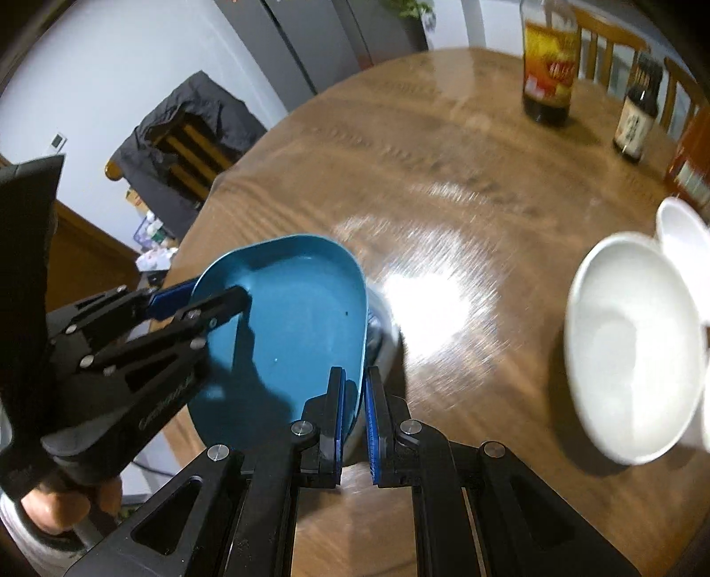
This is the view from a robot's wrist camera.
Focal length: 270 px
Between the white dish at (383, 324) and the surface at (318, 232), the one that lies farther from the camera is the surface at (318, 232).
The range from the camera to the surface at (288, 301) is 16.2cm.
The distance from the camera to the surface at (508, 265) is 18.3cm.
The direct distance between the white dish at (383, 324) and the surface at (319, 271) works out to 4.9cm.
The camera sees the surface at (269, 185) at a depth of 30.9cm.
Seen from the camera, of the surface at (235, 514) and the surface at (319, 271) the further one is the surface at (319, 271).
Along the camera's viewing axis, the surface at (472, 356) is 17.2cm out.
